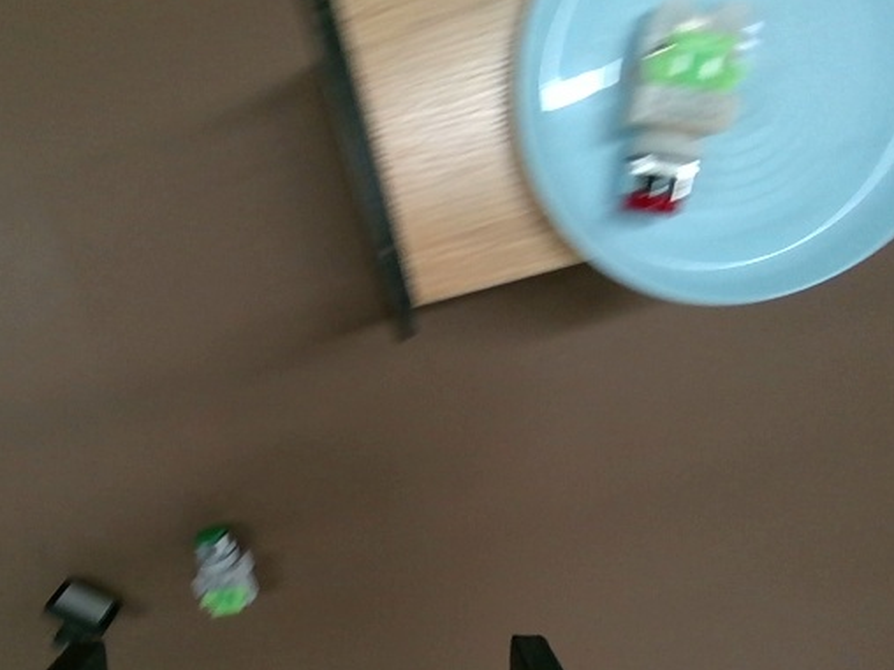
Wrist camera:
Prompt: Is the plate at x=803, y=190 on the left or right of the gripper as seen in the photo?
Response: right

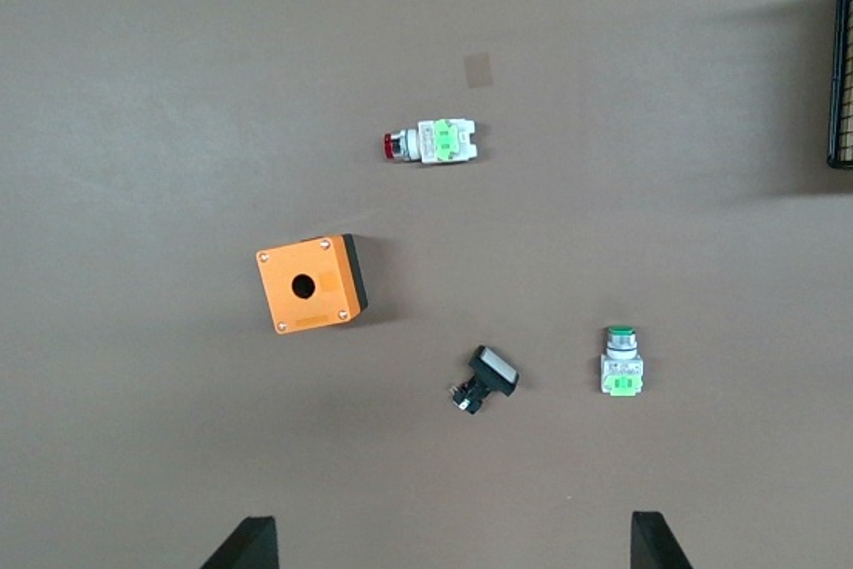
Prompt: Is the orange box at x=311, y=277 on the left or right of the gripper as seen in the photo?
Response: left

